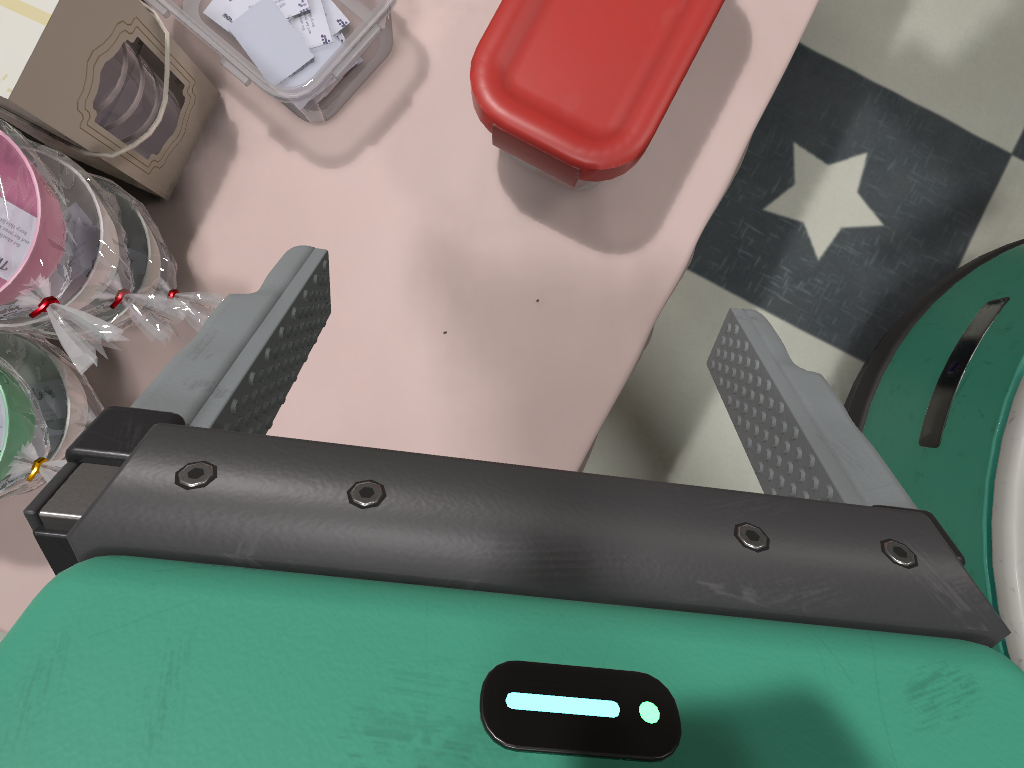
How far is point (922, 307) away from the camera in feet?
1.895

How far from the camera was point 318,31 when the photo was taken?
34.1 cm

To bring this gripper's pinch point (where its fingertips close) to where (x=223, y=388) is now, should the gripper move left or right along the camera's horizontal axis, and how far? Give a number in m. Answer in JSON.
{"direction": "left", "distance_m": 0.057}

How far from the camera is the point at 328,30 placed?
1.120 feet

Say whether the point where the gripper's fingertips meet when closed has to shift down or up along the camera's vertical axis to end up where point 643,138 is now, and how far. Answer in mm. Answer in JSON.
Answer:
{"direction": "up", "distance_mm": 99}

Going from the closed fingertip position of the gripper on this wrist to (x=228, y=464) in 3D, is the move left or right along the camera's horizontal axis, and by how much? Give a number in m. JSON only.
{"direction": "left", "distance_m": 0.041}

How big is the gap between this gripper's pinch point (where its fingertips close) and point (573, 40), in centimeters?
19.5

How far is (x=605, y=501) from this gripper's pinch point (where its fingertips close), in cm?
9.4

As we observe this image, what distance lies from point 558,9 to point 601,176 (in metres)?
0.085

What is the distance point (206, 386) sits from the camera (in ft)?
0.333

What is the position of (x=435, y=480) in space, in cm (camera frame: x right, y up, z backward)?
(-1.0, -1.3, -7.6)

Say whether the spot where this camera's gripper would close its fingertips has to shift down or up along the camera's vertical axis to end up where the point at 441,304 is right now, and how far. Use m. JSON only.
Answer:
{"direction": "up", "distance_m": 0.026}

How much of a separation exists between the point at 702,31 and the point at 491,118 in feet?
0.371

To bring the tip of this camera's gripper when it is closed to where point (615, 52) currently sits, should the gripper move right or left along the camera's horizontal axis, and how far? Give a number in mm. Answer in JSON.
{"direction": "right", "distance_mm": 47}

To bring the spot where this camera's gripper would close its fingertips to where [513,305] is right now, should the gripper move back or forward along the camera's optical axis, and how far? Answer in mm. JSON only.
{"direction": "forward", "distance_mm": 181}

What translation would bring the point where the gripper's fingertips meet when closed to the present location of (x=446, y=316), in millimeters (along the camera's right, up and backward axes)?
(-44, 19, -178)

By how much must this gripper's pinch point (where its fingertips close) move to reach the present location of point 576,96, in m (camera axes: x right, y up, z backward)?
(0.027, 0.121, -0.121)

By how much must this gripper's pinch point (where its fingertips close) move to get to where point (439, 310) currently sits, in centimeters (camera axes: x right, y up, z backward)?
(-4.8, 2.3, -17.9)

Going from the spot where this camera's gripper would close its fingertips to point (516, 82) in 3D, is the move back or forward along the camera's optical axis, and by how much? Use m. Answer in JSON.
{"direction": "forward", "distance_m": 0.121}

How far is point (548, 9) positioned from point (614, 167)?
87mm
